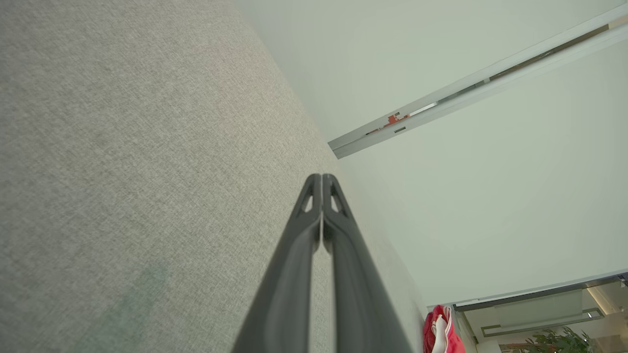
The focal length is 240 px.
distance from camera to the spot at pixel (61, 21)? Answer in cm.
Maybe 14.1cm.
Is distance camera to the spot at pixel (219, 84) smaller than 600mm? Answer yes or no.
Yes.
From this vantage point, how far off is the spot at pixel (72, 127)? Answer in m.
It's 0.129m away.
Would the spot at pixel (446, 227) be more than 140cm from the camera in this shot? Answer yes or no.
No.
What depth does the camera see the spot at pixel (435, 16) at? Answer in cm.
Looks like 58.1cm.
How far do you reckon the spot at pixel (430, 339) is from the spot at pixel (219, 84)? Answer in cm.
Close to 65.9cm.
